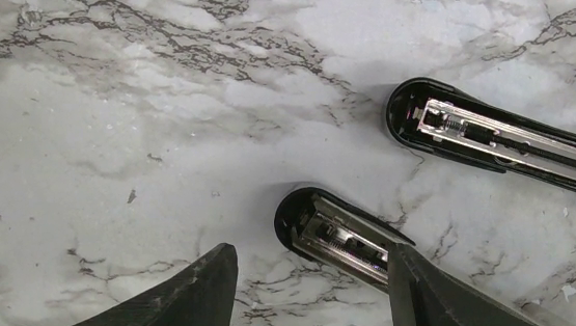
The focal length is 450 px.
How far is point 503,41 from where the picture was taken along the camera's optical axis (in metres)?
0.192

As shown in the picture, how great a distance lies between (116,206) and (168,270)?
0.117 feet

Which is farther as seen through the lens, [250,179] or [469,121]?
[250,179]

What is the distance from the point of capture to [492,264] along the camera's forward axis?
20.9 cm

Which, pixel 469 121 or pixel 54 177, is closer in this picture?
pixel 469 121

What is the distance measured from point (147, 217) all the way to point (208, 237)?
1.05 inches

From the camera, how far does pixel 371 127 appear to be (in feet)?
0.643

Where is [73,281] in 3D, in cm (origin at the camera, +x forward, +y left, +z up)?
(20.2, 9.3, -5.2)

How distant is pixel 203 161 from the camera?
0.643 ft

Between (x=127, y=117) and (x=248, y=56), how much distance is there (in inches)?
2.18

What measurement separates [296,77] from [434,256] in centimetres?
10.5

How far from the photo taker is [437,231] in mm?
205

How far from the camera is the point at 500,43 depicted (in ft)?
0.630

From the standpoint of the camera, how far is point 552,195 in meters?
0.204

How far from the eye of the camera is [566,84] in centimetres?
19.6

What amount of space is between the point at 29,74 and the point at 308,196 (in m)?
0.120

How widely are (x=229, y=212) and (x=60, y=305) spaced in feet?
0.280

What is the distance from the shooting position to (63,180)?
195 mm

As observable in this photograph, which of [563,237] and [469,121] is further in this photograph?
[563,237]

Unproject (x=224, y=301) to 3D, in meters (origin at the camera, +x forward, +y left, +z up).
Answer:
(0.129, 0.018, -0.040)

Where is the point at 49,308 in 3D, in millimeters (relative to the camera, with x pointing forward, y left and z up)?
(204, 104, -64)
